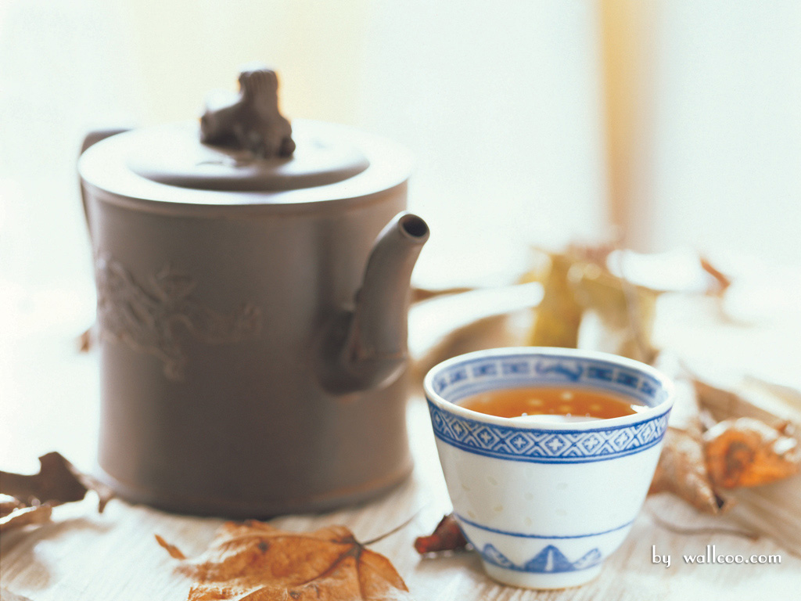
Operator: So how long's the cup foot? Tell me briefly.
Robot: 0.031 m.
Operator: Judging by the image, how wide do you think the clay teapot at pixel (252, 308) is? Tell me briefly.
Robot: 0.097 m wide.
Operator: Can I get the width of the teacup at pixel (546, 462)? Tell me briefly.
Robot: It's about 0.066 m across.
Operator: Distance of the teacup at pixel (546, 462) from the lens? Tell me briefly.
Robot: Close to 0.377 m.
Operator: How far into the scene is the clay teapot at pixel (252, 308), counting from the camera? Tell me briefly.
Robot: The clay teapot at pixel (252, 308) sits about 0.428 m away.
